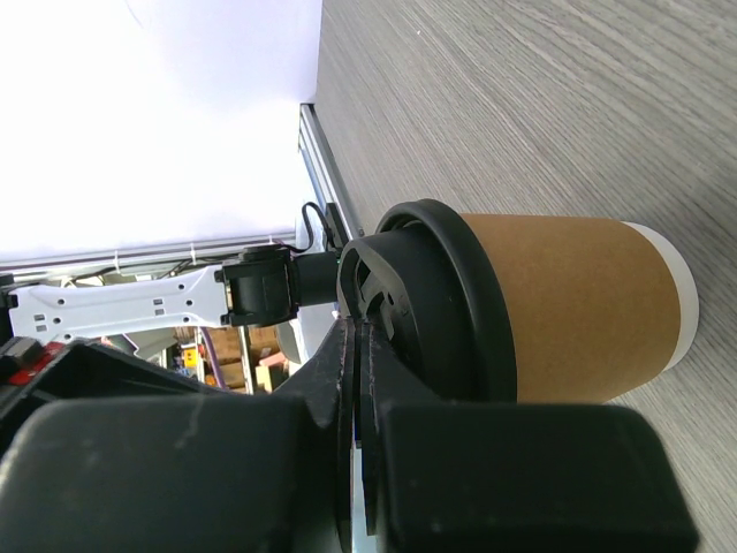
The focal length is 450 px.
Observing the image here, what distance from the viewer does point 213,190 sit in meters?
0.79

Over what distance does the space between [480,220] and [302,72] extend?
24.48 inches

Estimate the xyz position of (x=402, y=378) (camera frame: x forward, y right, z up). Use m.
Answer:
(0.093, 0.007, -0.021)

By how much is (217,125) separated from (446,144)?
1.679ft

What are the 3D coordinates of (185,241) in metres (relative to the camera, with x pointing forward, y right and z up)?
(0.856, -0.351, 0.066)

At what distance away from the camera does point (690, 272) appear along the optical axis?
0.15m

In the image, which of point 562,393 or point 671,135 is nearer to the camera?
point 562,393

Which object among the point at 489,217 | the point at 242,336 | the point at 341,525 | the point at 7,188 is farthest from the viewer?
the point at 242,336

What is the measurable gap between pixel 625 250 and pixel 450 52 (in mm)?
190

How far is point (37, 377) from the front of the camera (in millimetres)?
153

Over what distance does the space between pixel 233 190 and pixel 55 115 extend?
274mm

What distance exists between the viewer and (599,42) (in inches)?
6.73

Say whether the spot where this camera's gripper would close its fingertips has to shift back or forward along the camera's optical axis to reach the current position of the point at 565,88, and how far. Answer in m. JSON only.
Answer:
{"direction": "forward", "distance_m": 0.041}

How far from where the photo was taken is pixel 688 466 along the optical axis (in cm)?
15.9

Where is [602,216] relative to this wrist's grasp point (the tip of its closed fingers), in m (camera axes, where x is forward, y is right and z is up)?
(0.031, 0.097, 0.042)

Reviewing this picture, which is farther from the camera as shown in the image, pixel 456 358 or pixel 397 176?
pixel 397 176

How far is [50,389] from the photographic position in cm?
15.5

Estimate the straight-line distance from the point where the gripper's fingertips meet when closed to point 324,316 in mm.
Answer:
587

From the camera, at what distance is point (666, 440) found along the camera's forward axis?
6.55 inches

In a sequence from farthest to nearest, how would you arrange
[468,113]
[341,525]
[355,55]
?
[355,55]
[468,113]
[341,525]

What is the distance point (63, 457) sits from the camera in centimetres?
3.2

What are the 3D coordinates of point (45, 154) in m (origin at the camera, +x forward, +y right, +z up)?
(0.645, -0.470, 0.175)

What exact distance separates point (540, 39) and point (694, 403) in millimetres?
161

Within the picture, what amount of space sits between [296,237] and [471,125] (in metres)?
0.70

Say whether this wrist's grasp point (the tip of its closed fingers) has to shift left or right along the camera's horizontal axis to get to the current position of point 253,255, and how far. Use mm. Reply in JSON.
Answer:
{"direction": "left", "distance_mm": 123}

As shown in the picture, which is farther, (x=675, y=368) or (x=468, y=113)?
(x=468, y=113)

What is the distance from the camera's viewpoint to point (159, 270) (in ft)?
2.75
